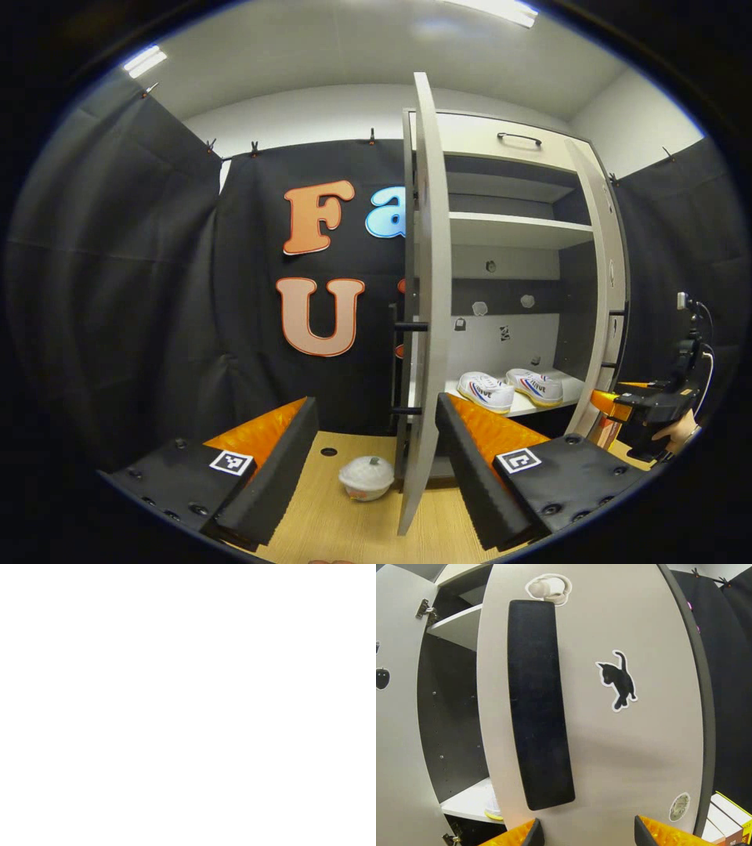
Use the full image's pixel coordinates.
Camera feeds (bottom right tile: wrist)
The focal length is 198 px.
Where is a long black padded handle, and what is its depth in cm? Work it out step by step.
Location: (538, 704)
Edge pixels: (510, 707), (563, 701)
Apparent span = √((563 - 510)² + (707 - 701)²) = 53 px
Actual span ≈ 3.5 cm
Depth = focal length · actual span / apparent span = 198 · 3.5 / 53 = 13.1 cm
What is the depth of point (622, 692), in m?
0.161
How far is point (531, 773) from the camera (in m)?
0.126
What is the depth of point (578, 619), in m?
0.142
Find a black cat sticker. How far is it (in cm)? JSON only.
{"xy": [617, 679], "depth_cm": 15.8}
